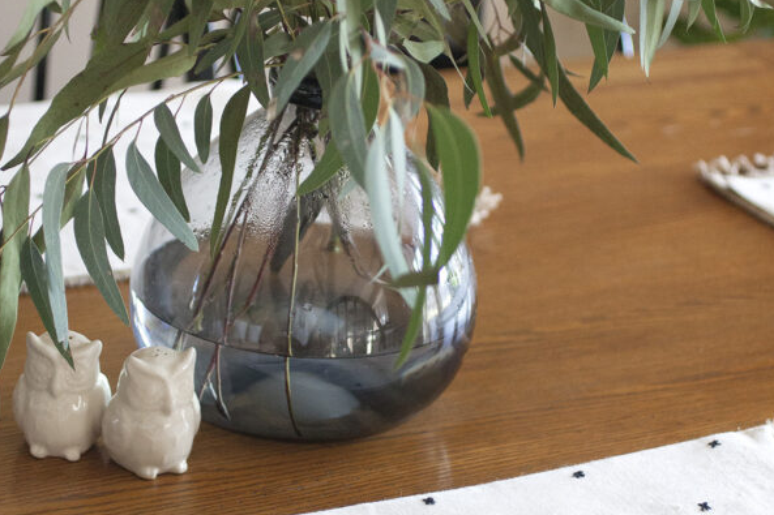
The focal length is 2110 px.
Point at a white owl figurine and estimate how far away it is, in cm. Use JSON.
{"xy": [153, 412], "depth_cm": 117.2}
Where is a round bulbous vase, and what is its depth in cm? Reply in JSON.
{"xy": [299, 296], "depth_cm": 118.3}
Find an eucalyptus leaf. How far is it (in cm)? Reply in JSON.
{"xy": [54, 247], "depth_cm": 106.1}
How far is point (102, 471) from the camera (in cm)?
120.1
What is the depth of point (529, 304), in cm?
142.6
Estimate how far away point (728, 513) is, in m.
1.17
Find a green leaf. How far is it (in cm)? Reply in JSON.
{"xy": [12, 260], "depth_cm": 107.7}
